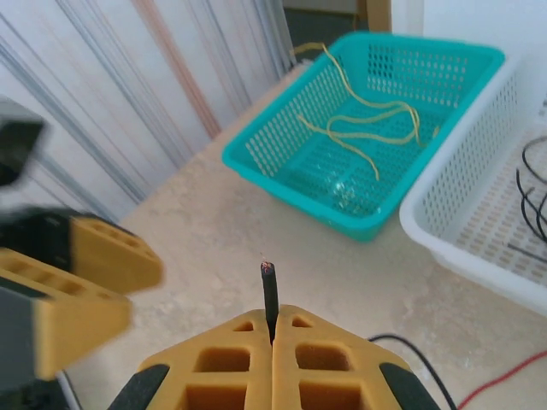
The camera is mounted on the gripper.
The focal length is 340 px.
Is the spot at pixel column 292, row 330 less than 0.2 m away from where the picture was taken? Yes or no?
yes
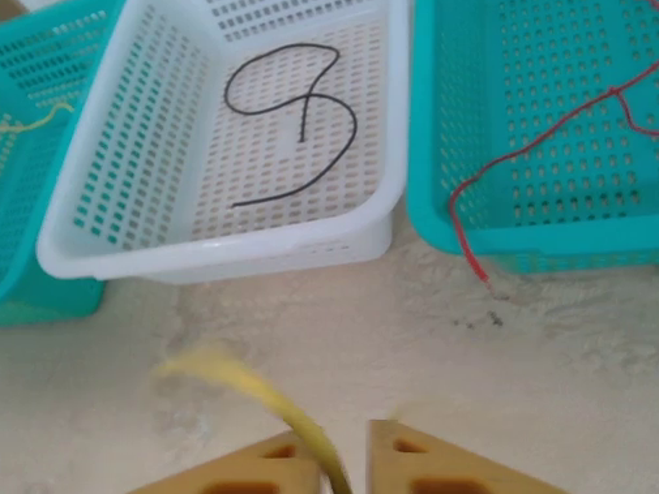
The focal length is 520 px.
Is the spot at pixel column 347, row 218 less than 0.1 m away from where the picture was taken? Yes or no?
no
